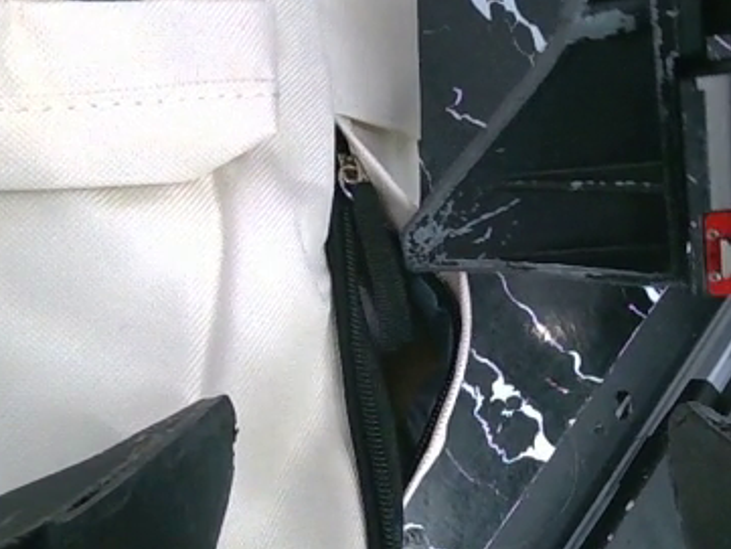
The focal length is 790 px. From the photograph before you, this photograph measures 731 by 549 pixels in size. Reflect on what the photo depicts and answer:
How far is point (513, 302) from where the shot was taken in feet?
0.983

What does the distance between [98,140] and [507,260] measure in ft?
0.336

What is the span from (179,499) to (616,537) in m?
0.237

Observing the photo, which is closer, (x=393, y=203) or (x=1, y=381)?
(x=1, y=381)

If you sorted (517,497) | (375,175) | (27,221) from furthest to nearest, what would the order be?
(517,497), (375,175), (27,221)

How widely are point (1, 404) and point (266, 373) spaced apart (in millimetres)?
56

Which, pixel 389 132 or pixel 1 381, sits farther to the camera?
pixel 389 132

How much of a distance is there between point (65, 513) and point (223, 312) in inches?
3.93

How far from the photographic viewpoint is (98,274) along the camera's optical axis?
18.0 centimetres

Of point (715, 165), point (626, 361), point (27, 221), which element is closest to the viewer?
point (715, 165)

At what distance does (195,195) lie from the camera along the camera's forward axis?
189 millimetres

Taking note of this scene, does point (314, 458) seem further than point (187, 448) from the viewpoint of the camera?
Yes

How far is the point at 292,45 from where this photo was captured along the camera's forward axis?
0.209 meters

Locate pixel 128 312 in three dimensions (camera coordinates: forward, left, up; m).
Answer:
(0.182, 0.052, -0.009)

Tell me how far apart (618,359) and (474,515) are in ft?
0.292

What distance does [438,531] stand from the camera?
0.919 feet

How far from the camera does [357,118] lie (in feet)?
0.785

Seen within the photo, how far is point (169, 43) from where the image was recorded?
0.185 meters

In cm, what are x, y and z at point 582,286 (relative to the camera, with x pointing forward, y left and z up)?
(31.2, -8.8, -0.5)

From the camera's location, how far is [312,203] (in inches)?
8.03

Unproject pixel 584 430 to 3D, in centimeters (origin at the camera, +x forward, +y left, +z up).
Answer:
(32.6, -9.3, -6.6)

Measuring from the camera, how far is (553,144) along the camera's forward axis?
0.624 feet

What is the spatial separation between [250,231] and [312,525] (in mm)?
72
